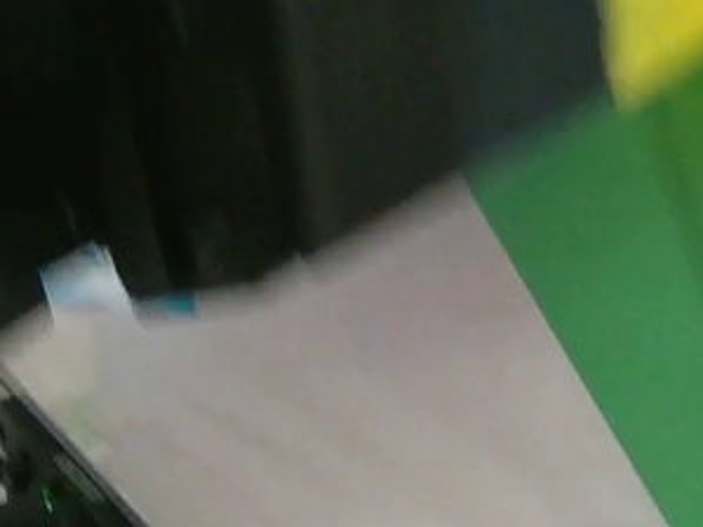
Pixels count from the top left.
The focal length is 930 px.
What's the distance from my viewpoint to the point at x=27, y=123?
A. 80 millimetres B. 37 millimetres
A.
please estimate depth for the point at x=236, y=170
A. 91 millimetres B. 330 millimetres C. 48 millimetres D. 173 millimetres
A.
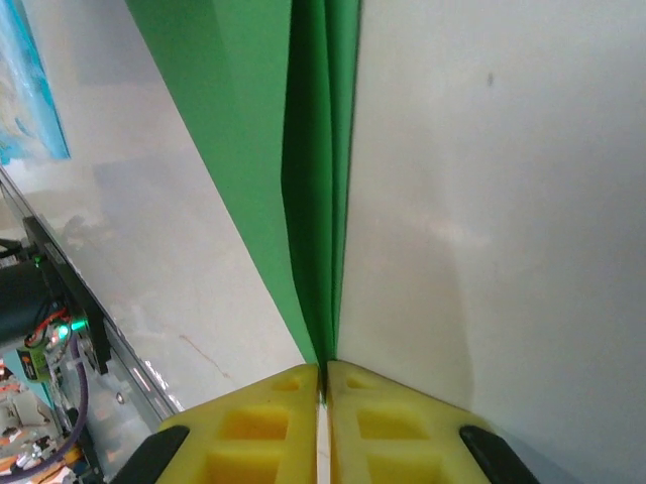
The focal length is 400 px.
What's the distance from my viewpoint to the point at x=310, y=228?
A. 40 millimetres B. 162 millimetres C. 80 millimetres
C.
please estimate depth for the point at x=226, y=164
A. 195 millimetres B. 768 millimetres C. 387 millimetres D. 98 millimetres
D.
